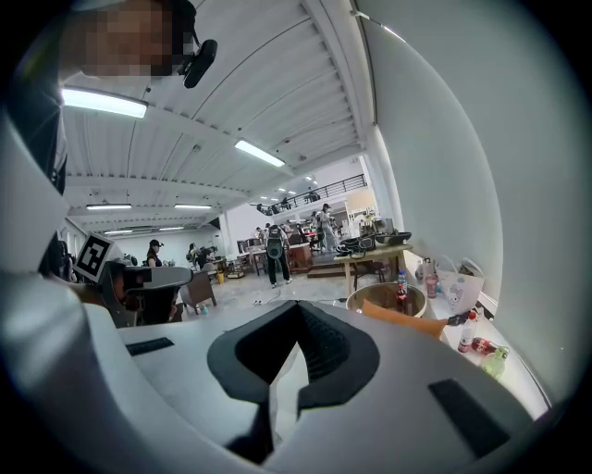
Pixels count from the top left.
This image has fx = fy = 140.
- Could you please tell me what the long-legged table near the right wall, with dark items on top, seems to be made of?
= Light-coloured wood
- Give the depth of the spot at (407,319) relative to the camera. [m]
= 0.4
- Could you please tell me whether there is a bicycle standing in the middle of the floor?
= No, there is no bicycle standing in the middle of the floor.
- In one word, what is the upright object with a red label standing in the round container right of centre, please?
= Bottle
